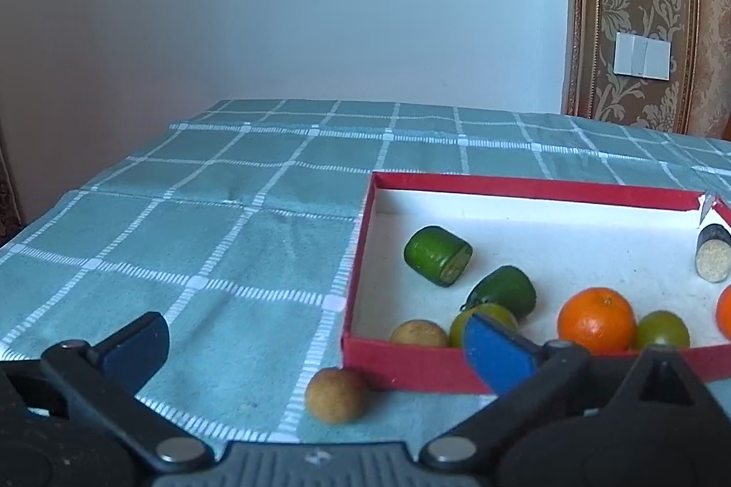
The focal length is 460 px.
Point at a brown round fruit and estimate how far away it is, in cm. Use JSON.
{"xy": [418, 334], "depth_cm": 20.5}
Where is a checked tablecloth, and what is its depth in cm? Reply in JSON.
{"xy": [219, 259], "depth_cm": 32.1}
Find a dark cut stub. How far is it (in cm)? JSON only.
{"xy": [714, 254], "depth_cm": 24.6}
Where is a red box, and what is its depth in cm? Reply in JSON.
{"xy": [445, 371], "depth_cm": 19.3}
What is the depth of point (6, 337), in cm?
23.1
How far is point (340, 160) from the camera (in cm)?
48.6
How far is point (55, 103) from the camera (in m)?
0.87
